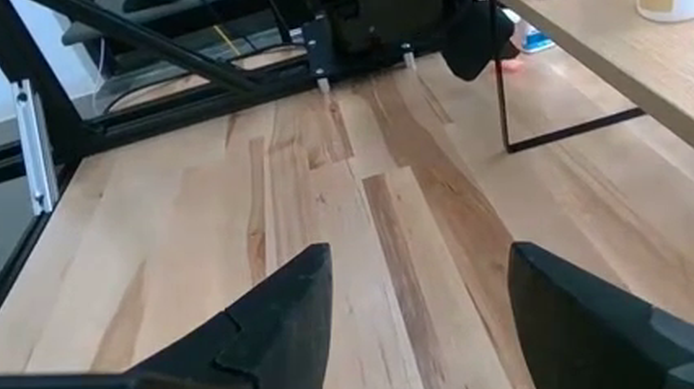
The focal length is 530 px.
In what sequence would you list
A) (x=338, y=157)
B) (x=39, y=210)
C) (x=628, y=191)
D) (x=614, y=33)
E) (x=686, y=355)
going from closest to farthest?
(x=686, y=355)
(x=614, y=33)
(x=628, y=191)
(x=338, y=157)
(x=39, y=210)

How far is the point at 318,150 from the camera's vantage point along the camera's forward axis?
20.98 inches

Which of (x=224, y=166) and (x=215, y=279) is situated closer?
(x=215, y=279)

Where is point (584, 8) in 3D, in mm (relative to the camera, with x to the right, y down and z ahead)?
(131, -102, 279)

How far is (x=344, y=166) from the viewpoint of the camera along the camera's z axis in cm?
49.6

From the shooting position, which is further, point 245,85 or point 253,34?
point 253,34

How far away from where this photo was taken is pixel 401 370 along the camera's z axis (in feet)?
1.009

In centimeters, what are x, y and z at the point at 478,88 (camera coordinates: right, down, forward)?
(13.9, -11.2, 54.9)

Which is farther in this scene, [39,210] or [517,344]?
[39,210]

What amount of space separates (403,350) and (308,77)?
1.368 ft

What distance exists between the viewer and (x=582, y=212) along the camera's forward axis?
366 mm

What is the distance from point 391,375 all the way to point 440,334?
38 mm

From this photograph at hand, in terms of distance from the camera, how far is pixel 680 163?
0.379m

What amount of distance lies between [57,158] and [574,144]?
1.904ft

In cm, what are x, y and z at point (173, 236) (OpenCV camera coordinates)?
(-15.2, 3.7, 47.8)

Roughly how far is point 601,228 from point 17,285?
1.583 feet

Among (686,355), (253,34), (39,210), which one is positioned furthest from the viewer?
(253,34)

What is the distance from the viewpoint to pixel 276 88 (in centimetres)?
65.7

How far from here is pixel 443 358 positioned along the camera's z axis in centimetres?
30.5

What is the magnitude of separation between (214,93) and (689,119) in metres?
0.586

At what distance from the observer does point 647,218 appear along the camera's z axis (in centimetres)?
34.6

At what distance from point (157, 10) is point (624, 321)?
1.038 m

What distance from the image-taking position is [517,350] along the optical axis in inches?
11.63
